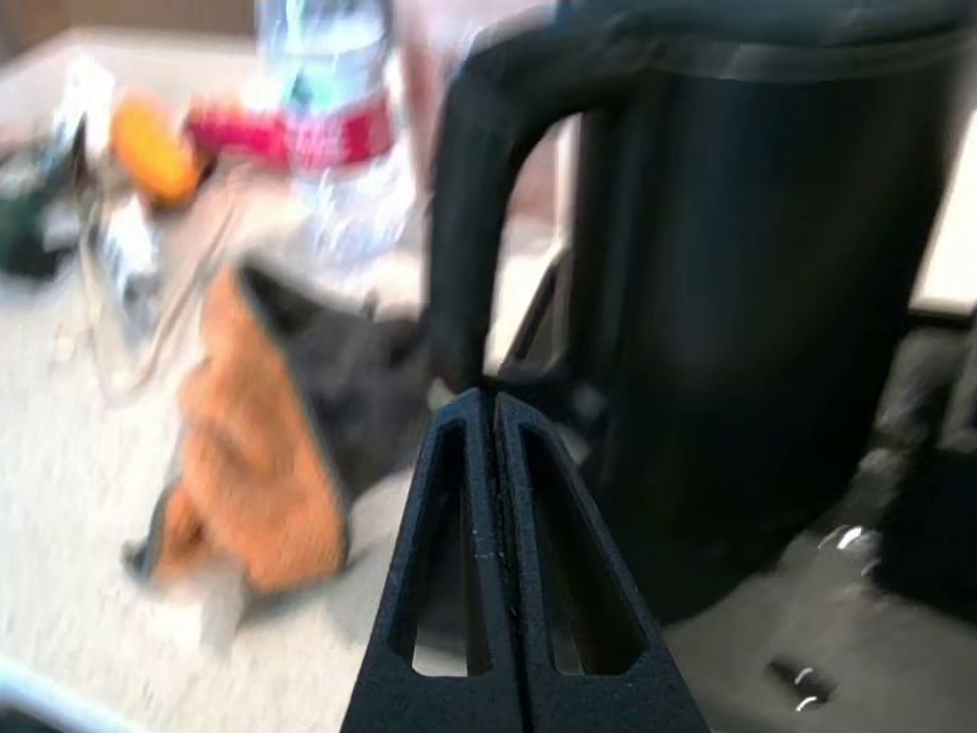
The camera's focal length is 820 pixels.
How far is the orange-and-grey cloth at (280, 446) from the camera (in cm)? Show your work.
Actual span ≈ 9.1 cm
Edge pixels: (182, 415), (380, 478)
Span in pixels = √((380 - 182)² + (478 - 415)²) = 208 px
Distance = focal length × actual span / span in pixels = 820 × 9.1 / 208 = 35.9 cm
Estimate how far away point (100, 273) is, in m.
0.520
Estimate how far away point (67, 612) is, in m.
0.343
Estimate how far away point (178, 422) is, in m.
0.417
